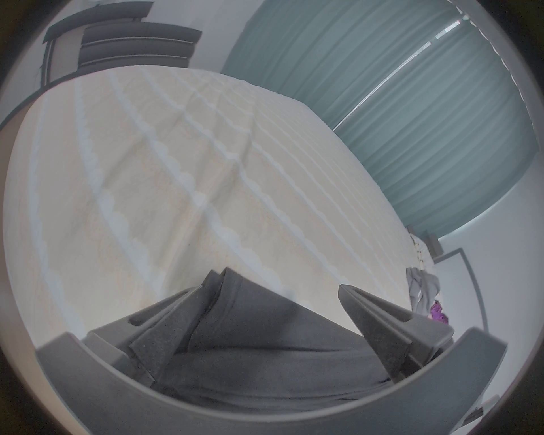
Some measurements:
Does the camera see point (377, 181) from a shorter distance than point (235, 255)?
no

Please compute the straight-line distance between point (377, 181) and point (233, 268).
~162.8 cm

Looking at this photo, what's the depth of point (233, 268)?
~13.0 cm

